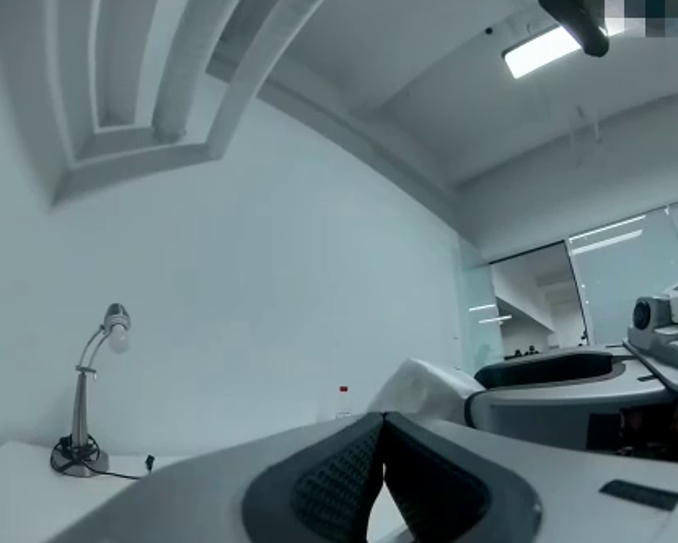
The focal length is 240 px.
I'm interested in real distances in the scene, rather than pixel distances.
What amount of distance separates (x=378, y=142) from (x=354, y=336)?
1754 millimetres

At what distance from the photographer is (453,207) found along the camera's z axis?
2.747 m

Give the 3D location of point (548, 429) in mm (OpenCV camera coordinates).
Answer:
(95, 73, 75)

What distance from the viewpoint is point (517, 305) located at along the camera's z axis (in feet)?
9.322

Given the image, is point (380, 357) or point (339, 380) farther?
point (380, 357)

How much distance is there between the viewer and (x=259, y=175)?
111.5 centimetres

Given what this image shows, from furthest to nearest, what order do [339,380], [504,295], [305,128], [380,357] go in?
[504,295]
[305,128]
[380,357]
[339,380]

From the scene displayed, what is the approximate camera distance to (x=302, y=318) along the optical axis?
1034mm

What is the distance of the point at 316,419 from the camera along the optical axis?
918mm

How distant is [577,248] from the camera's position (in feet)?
5.718

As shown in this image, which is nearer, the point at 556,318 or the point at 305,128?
the point at 305,128

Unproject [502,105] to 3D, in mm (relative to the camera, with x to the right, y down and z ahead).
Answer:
(1537, -1710, 1884)

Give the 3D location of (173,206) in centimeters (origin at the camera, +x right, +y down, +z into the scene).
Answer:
(-61.6, -24.6, 85.0)

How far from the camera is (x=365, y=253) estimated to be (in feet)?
4.563

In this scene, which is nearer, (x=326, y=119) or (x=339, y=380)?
(x=339, y=380)

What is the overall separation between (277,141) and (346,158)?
1.550 feet

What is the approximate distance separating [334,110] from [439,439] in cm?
224.2

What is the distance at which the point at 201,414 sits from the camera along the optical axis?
697 millimetres

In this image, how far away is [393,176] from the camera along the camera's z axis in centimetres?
211.0

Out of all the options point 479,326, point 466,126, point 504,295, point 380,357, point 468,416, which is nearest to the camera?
point 468,416

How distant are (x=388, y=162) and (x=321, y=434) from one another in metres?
2.348

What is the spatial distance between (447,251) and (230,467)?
7.272ft

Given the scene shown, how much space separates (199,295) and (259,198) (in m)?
0.499
